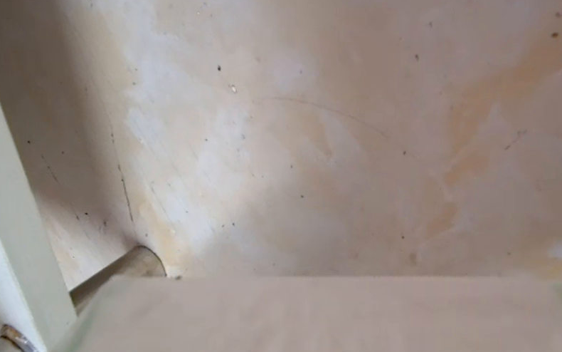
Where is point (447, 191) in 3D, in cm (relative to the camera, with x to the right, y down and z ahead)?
(4.9, 0.4, 13.7)

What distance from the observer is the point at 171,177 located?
0.684ft

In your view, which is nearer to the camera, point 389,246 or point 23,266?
point 389,246

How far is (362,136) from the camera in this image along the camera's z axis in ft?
0.482

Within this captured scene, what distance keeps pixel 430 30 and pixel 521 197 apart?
0.048 metres

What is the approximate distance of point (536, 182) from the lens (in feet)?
0.396

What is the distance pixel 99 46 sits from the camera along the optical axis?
0.203 meters

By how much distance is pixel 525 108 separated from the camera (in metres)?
0.116

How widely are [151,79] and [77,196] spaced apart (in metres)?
0.100

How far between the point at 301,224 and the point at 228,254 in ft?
0.150

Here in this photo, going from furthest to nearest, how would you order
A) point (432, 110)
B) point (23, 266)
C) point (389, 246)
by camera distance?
1. point (23, 266)
2. point (389, 246)
3. point (432, 110)

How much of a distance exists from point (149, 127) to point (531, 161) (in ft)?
0.479

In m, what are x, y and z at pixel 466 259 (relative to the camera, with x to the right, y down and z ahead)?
(0.058, 0.024, 0.141)

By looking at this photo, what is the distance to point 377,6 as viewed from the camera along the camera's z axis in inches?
5.11

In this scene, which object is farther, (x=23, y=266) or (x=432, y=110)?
(x=23, y=266)

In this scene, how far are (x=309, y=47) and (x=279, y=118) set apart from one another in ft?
0.085

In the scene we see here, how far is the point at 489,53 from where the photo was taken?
0.117 m

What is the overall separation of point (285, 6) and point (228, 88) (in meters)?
0.037

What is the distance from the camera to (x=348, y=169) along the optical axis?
0.507 feet

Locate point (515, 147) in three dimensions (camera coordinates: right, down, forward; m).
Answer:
(0.062, -0.007, 0.121)

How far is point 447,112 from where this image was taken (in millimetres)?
129

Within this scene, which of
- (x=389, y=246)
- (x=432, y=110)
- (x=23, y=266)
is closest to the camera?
(x=432, y=110)
